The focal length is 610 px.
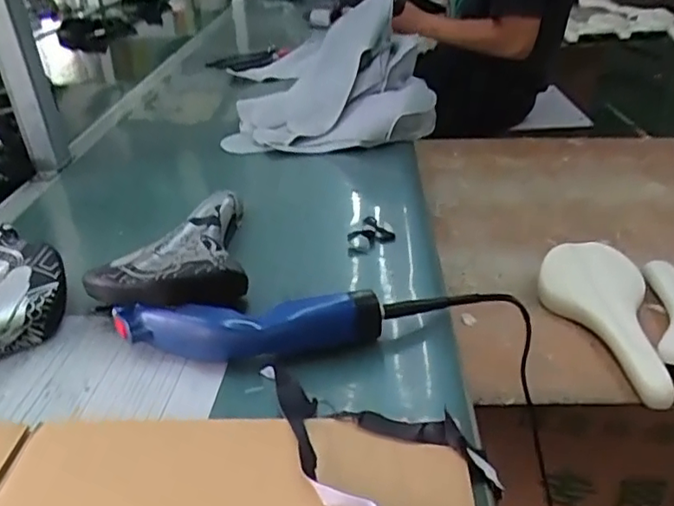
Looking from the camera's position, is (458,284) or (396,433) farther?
(458,284)

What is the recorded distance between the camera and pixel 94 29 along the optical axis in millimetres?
2072

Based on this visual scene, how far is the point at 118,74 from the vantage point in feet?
7.384

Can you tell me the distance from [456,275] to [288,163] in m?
0.319

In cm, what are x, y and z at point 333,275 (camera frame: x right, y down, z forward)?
(-0.8, 4.5, 124.7)

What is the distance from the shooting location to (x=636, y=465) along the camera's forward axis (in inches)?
34.63

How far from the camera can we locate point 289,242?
3.875 feet

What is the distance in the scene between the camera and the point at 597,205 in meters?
1.218

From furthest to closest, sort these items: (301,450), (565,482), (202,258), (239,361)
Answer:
(565,482), (202,258), (239,361), (301,450)

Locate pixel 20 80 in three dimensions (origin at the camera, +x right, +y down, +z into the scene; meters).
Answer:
(-0.417, -0.228, 0.801)

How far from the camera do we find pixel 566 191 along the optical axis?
118.8 cm

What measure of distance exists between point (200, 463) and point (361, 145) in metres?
0.652

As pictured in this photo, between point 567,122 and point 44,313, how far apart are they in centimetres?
154.6

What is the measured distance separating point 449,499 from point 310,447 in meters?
0.090

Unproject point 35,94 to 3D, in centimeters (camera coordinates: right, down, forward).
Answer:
(-40.4, -21.2, 81.7)

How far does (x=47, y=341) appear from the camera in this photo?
528 mm

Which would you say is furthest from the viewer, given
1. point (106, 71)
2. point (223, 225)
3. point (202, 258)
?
point (106, 71)

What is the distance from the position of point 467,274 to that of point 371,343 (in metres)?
0.478

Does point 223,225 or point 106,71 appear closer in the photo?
point 223,225

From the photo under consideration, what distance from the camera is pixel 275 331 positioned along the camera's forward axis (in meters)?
0.479

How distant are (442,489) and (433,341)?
176 millimetres

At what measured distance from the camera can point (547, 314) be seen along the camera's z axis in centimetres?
84.0
